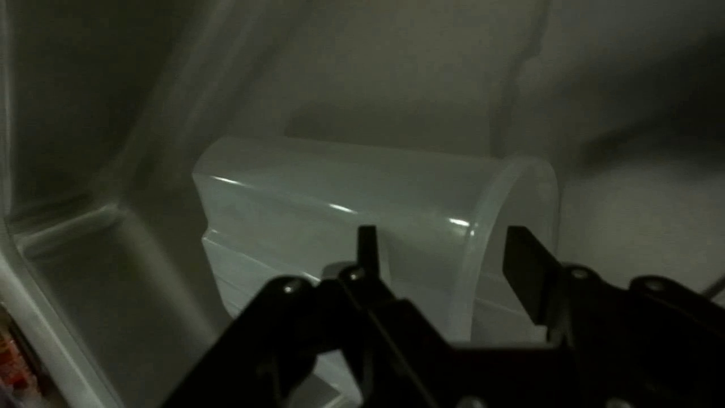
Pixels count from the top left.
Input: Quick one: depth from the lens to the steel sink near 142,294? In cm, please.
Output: 50.9 cm.
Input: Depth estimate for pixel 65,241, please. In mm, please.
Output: 474 mm.
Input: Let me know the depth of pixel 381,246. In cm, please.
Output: 16.0 cm.
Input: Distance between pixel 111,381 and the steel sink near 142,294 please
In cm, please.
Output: 9.9 cm.
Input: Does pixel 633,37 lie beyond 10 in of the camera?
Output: No.
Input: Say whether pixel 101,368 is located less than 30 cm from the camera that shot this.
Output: No.
